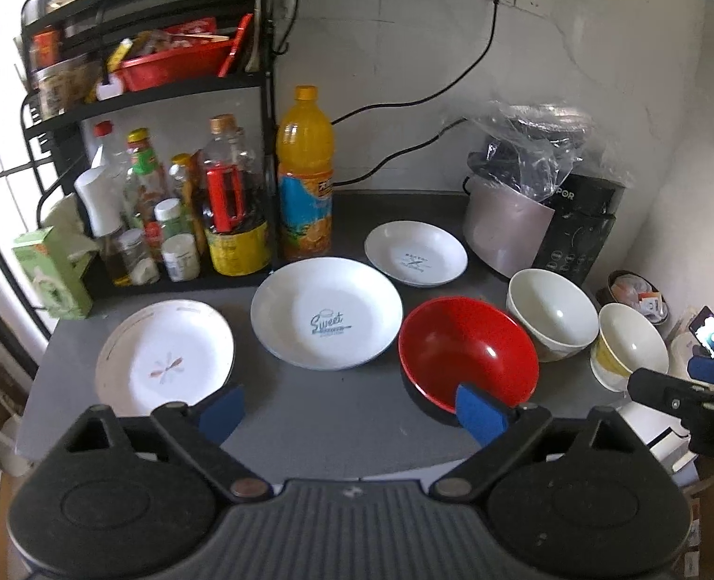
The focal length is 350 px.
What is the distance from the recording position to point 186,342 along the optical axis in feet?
1.433

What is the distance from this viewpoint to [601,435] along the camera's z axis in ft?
0.241

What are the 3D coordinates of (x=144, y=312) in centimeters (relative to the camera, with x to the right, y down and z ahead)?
(-30.7, 3.1, 44.4)

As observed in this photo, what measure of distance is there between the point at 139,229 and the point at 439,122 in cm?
56.4

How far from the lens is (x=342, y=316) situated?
0.499 m

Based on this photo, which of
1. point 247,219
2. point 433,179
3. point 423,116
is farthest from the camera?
point 433,179

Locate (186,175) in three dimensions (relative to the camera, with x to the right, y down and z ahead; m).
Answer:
(-0.248, -0.170, 0.454)

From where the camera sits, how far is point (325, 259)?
54.1cm

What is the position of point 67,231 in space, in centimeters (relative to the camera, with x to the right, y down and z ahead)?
(-51.7, -11.0, 46.8)

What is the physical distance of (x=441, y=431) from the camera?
1.244ft

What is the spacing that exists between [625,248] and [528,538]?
1.277 meters

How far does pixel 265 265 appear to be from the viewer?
1.739ft

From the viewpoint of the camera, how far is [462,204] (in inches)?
28.54

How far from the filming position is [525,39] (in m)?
0.500

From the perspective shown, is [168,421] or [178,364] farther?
[178,364]

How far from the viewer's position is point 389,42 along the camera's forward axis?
0.498m

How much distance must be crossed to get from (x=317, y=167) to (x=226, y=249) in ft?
0.574

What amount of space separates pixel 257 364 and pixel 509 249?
0.417 metres

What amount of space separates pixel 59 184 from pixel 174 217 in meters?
0.252

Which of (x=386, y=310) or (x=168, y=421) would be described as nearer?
(x=168, y=421)

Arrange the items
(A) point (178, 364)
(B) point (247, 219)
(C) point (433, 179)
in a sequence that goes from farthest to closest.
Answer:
1. (C) point (433, 179)
2. (B) point (247, 219)
3. (A) point (178, 364)

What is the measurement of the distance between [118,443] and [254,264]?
466 mm
